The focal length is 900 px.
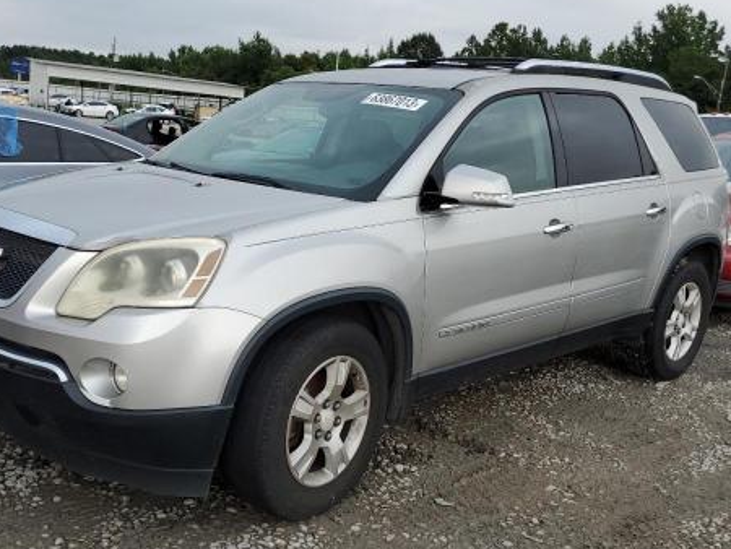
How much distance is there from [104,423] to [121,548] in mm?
568

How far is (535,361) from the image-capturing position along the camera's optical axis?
14.7 feet

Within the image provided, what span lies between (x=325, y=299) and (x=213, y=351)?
0.50 m

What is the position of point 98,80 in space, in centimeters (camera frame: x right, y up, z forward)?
(-2350, 1705, 7882)

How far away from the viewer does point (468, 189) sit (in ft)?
11.6

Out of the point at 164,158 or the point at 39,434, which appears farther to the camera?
the point at 164,158

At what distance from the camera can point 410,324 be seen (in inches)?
143

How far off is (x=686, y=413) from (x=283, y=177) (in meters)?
2.85

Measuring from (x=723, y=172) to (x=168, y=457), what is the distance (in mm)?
4371

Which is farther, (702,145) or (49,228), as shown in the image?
(702,145)

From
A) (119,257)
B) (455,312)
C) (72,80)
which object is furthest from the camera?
(72,80)

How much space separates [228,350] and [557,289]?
2.05m

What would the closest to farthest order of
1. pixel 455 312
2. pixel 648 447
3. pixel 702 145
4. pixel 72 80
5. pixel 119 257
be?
pixel 119 257
pixel 455 312
pixel 648 447
pixel 702 145
pixel 72 80

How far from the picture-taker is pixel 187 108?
7841cm

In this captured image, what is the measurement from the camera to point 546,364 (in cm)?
585

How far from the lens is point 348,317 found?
3.44 meters

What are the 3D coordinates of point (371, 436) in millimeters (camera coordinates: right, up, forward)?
(23, -646, 3566)

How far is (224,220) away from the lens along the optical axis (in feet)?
10.4

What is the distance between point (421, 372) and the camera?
3805 mm

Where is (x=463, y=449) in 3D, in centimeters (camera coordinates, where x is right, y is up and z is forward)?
(47, -84, 431)

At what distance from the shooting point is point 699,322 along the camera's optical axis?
5840mm

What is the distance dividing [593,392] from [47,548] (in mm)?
3413
